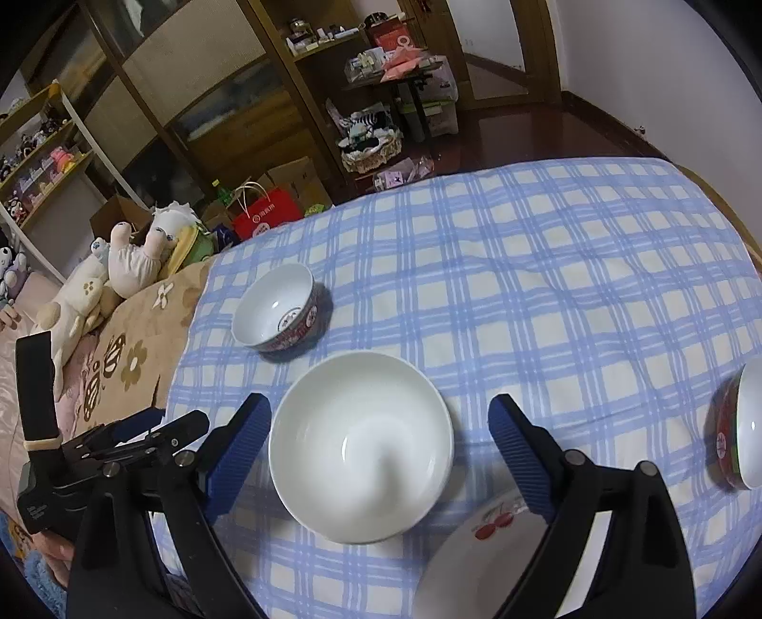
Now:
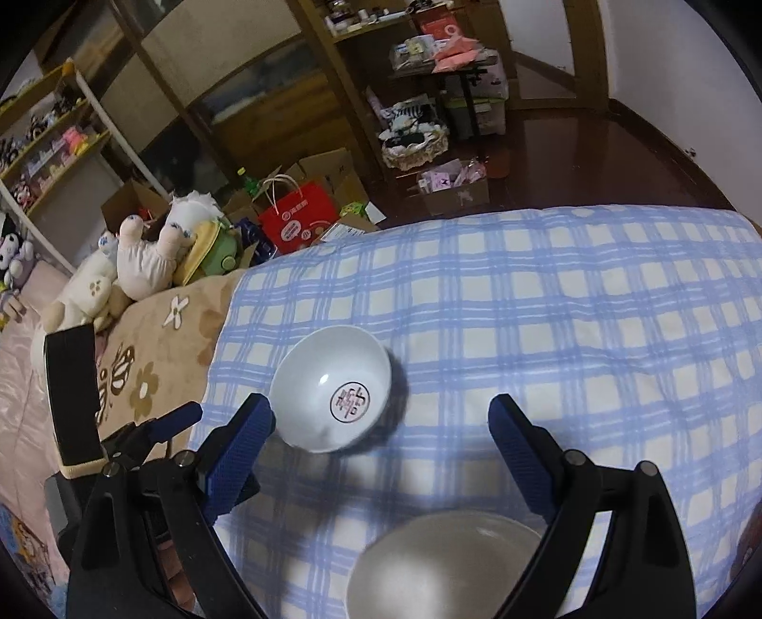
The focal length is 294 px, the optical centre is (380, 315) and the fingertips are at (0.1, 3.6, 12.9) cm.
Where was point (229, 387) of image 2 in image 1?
[204, 334]
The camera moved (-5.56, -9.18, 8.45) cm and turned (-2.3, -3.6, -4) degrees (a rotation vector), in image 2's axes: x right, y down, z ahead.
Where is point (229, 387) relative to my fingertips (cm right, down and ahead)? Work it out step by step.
Match in image 1: (204, 334)
Lens distortion: too large to triangulate
Depth: about 31.2 cm
Right of the camera: about -18.1 cm
Down from the camera: about 8.6 cm
Offset = (right, down, depth) - fingertips = (-18.1, 8.6, 31.2) - (0.1, 3.6, 12.9) = (-18.2, 5.0, 18.3) cm
Between the fingers? no
